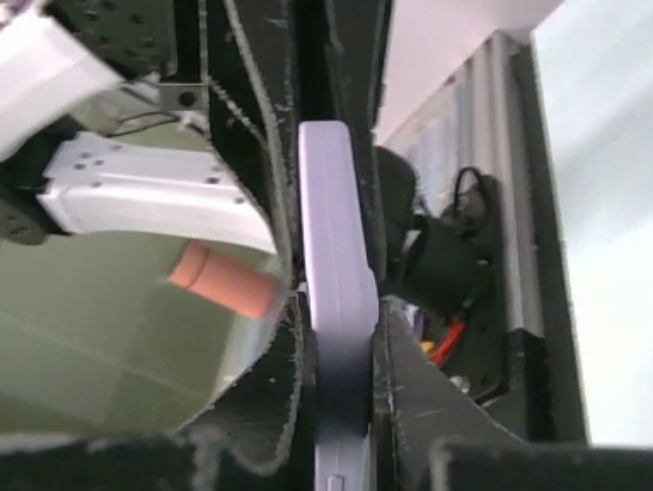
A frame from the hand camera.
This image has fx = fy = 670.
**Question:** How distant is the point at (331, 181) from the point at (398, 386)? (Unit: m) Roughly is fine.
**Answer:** 0.06

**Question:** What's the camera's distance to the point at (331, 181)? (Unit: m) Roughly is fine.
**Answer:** 0.14

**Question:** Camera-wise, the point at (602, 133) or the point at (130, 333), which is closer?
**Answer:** point at (602, 133)

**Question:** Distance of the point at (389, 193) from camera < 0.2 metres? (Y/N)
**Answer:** N.

